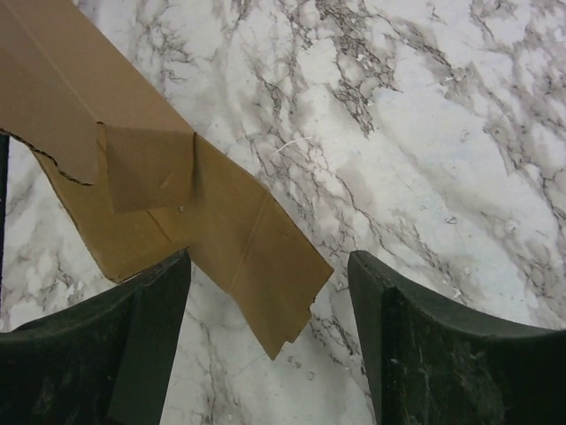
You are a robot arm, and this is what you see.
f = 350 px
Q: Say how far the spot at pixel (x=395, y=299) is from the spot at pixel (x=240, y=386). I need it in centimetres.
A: Approx. 21.9 centimetres
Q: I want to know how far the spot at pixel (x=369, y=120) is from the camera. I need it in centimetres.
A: Approx. 32.3 centimetres
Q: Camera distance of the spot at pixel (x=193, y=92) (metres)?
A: Approx. 0.369 metres
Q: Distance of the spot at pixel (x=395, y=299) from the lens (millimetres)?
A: Approx. 91 millimetres
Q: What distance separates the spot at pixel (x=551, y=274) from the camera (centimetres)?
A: Approx. 25.7 centimetres
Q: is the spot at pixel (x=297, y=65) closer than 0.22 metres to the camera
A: Nope
